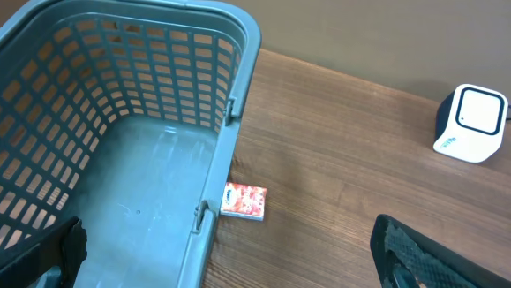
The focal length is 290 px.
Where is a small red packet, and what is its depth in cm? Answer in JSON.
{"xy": [244, 201], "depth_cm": 47.5}
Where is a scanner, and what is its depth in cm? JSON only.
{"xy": [471, 124], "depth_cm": 51.7}
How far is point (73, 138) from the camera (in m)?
0.463
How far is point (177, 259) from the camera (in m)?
0.438
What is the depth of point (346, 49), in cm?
64.9
